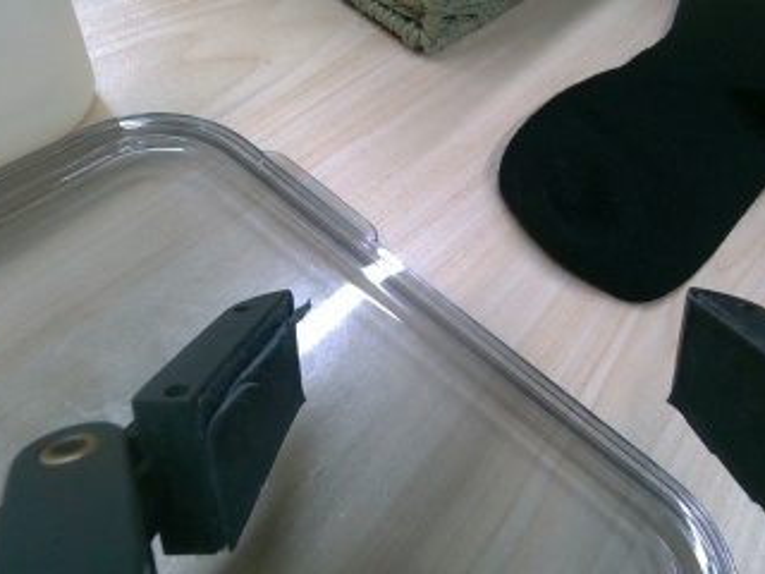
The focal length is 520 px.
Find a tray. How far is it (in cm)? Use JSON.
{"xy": [450, 472], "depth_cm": 12.2}
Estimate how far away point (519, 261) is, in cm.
15.9
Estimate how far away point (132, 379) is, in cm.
11.6
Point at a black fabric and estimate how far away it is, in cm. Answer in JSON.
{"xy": [644, 161], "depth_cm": 19.3}
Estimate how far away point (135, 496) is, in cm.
5.3
